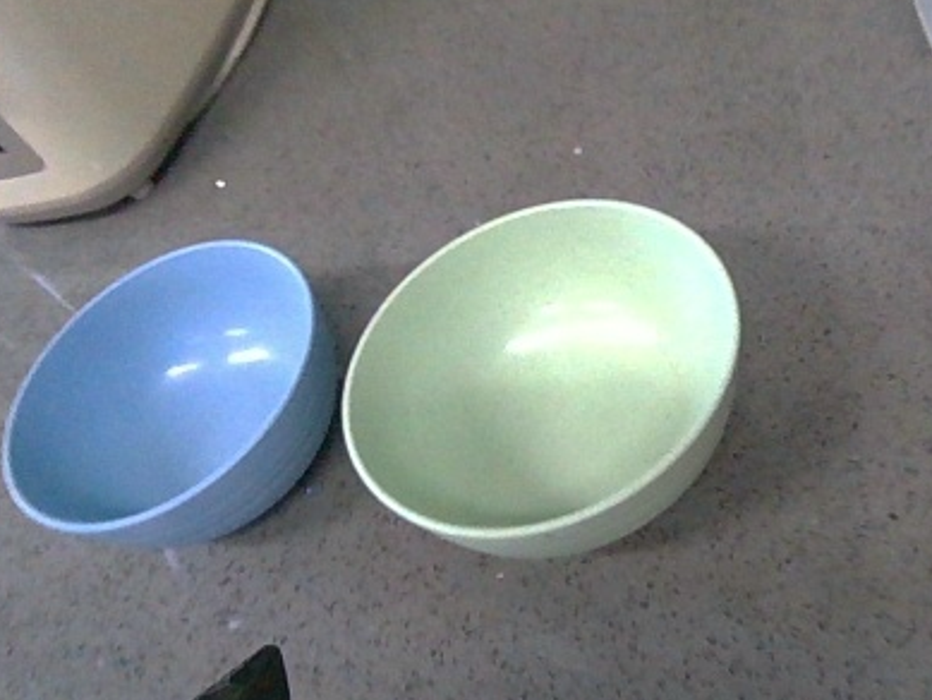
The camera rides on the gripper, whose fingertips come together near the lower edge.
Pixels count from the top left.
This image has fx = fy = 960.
Q: Does the extended centerline of the gripper come within 3.7 centimetres of the green bowl located at (x=542, y=377)? Write 1 for yes and 0 for no.
A: 0
Q: You're trying to reach the blue bowl located at (x=171, y=391). Move left or right?
A: left
Q: Need depth of the blue bowl located at (x=171, y=391) from the camera. No need to be exact. Write numbers in words.
A: forty centimetres
Q: how far forward along the tool axis is the green bowl located at (x=542, y=377) relative to the finger tips
No need to be exact. Write numbers in words.
A: twenty-five centimetres
